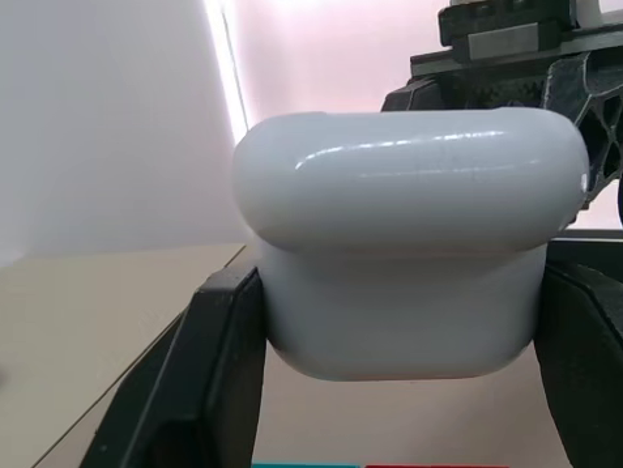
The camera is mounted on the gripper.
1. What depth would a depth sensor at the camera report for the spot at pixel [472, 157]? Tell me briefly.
About 6.9 centimetres from the camera.
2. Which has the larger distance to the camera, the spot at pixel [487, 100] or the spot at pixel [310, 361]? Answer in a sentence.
I'd go with the spot at pixel [487, 100].
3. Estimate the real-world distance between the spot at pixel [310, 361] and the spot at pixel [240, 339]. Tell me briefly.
Somewhere around 1.9 centimetres.
